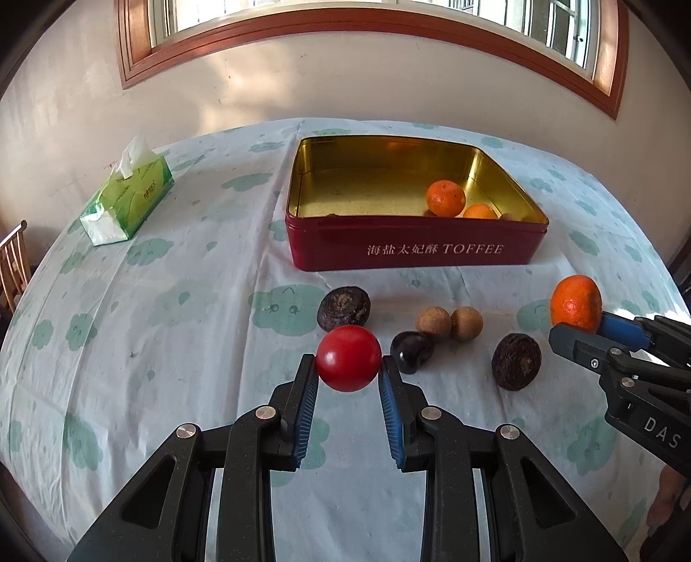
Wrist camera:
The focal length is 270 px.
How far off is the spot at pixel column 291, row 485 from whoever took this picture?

approximately 11.6 cm

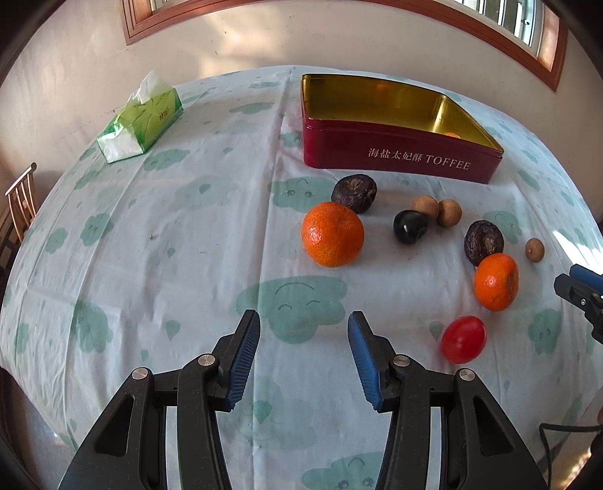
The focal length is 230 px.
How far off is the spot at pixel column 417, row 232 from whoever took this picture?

approximately 15.1 cm

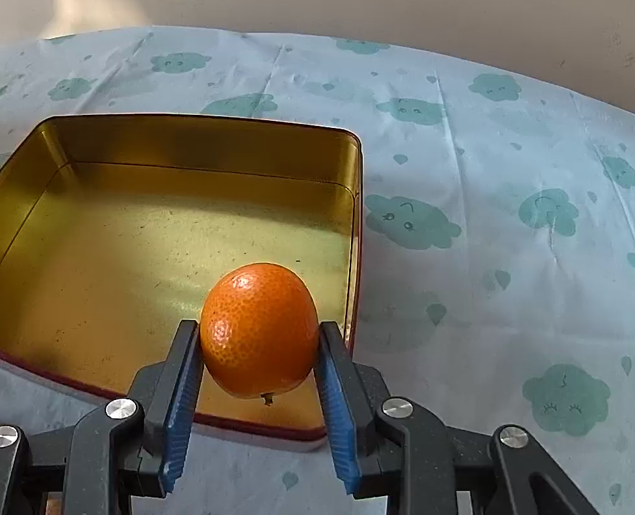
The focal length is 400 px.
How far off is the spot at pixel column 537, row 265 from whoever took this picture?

approximately 24.6 cm

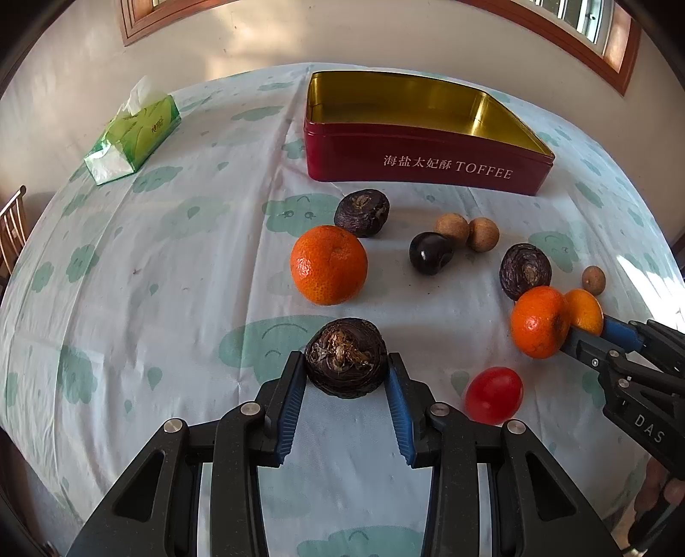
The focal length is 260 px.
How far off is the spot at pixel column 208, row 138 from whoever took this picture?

approximately 24.5 cm

